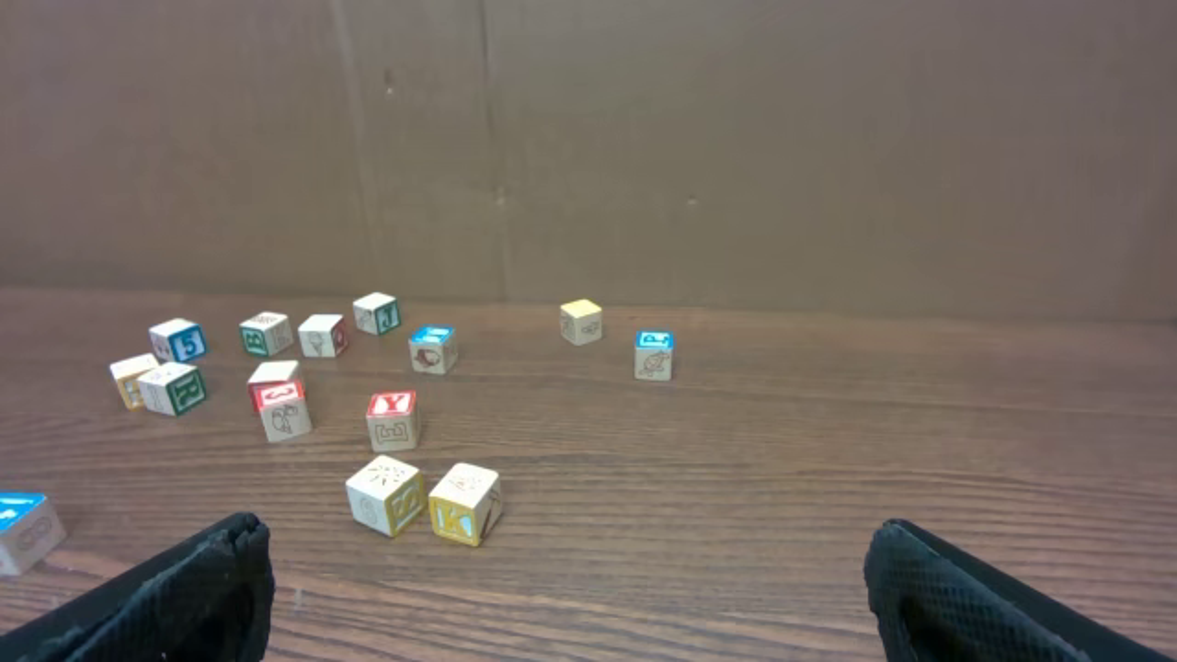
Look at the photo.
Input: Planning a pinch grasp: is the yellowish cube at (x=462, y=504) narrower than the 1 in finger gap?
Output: no
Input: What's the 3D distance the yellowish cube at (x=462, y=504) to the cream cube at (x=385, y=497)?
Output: As the crow flies, the yellowish cube at (x=462, y=504) to the cream cube at (x=385, y=497) is 1.8 in.
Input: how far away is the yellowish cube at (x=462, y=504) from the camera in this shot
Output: The camera's distance to the yellowish cube at (x=462, y=504) comes out to 12.7 in.
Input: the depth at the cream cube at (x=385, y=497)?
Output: Seen from the camera, the cream cube at (x=385, y=497) lies at a depth of 12.9 in.
